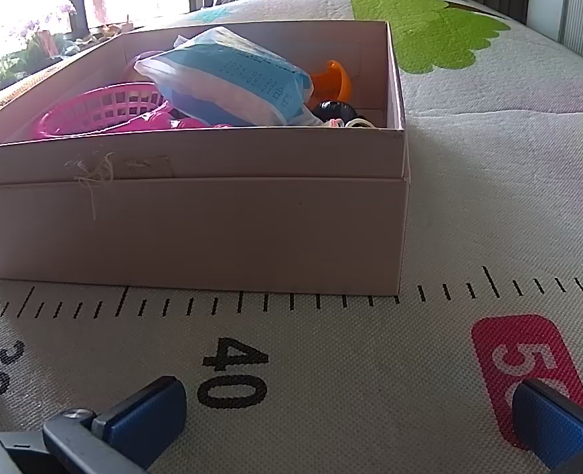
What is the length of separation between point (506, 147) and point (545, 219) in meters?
0.077

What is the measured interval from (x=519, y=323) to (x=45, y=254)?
20.2 centimetres

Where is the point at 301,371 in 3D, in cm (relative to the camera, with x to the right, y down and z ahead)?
(0.3, 4.6, 16.6)

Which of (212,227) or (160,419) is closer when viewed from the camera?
(160,419)

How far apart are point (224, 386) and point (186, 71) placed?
0.136m

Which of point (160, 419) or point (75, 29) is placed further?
point (75, 29)

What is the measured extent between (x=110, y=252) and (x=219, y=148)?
72mm

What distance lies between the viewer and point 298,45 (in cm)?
33.1

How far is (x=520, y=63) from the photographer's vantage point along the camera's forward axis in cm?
38.2

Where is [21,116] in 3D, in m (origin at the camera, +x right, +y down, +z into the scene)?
(-0.136, -0.061, 0.221)

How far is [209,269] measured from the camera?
0.201 metres

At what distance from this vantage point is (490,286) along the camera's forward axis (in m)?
0.192

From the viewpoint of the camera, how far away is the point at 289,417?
0.496 ft

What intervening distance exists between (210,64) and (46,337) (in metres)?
0.137

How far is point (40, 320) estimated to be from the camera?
0.197 m

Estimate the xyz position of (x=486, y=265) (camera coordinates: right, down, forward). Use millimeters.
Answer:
(83, 12, 203)

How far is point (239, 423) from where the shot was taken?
0.150 meters

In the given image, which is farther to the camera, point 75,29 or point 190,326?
point 75,29

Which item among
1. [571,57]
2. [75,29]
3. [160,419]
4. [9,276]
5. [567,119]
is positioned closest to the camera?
[160,419]

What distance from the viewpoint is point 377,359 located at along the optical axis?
0.551 ft

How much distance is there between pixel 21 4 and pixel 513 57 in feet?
9.158

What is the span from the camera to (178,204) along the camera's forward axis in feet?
0.605

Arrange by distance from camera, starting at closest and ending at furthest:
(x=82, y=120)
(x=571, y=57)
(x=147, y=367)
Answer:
(x=147, y=367) < (x=82, y=120) < (x=571, y=57)
